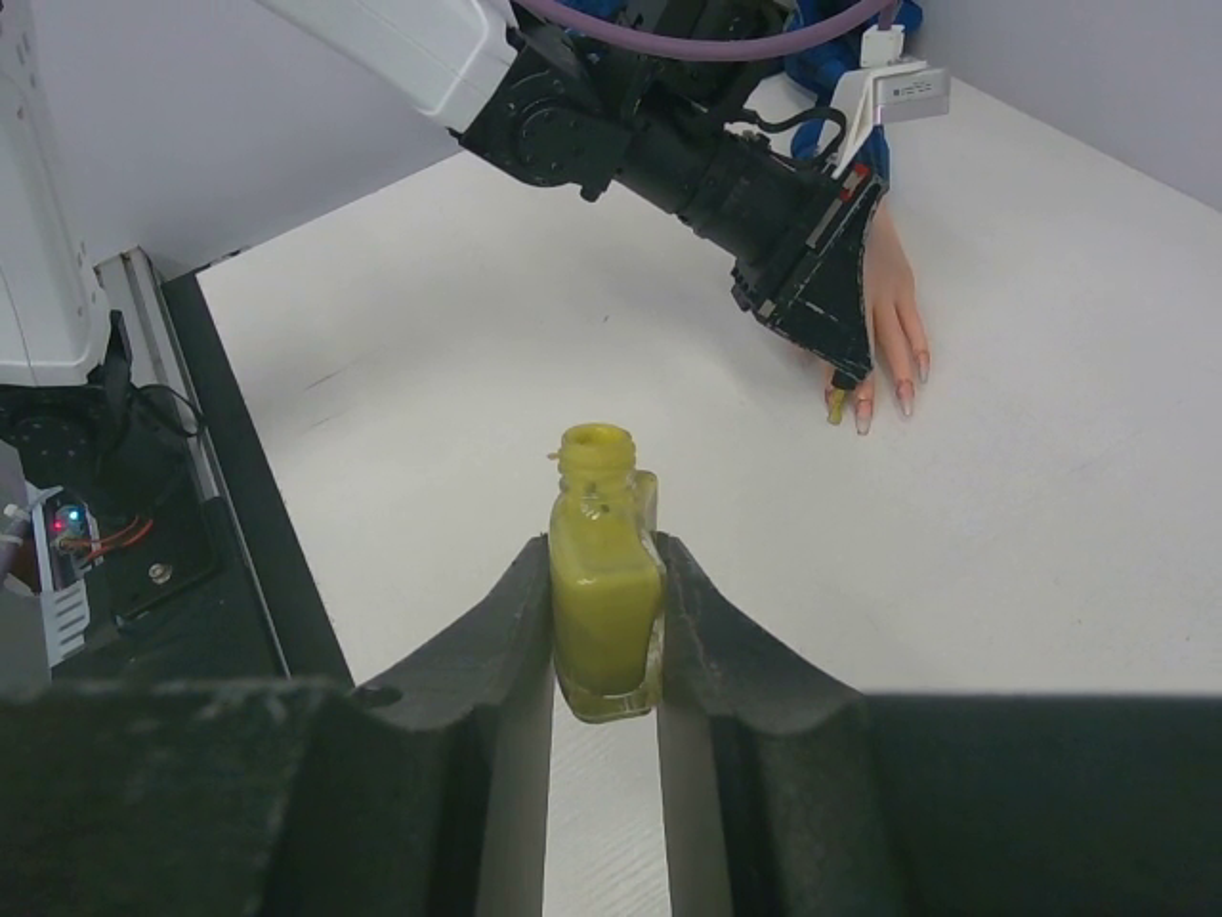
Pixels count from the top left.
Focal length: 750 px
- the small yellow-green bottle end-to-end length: 47 mm.
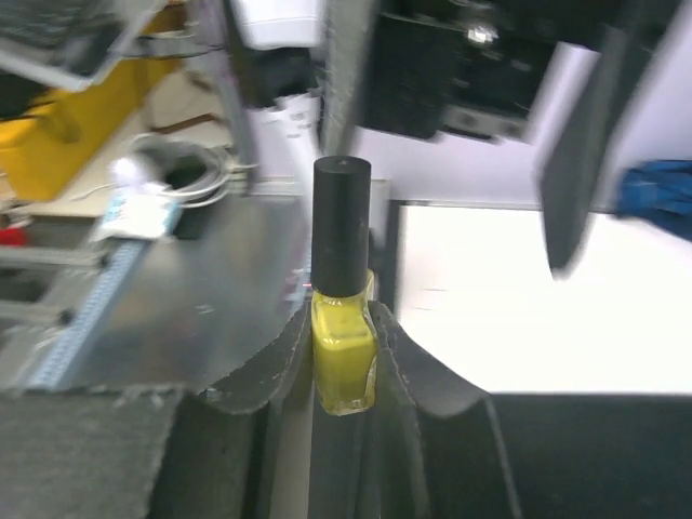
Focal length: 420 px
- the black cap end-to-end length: 36 mm.
